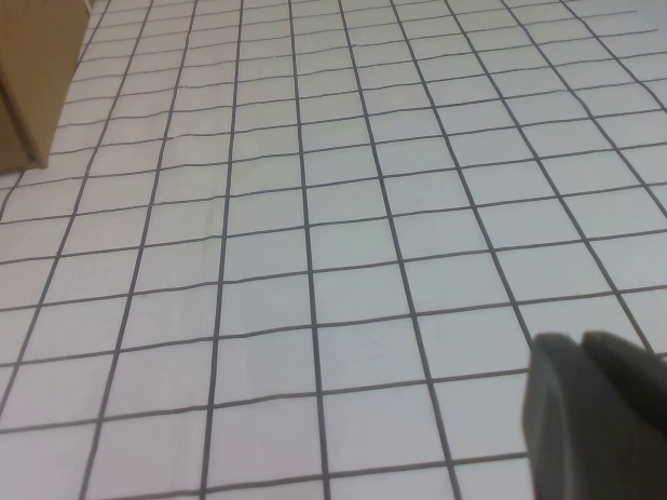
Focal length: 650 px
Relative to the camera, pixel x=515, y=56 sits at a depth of 51 cm.
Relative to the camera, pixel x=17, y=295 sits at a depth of 35 cm.
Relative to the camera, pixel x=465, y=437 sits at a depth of 26 cm.
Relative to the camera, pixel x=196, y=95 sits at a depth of 51 cm.
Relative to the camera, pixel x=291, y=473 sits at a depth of 25 cm.
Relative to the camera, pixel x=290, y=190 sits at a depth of 40 cm.
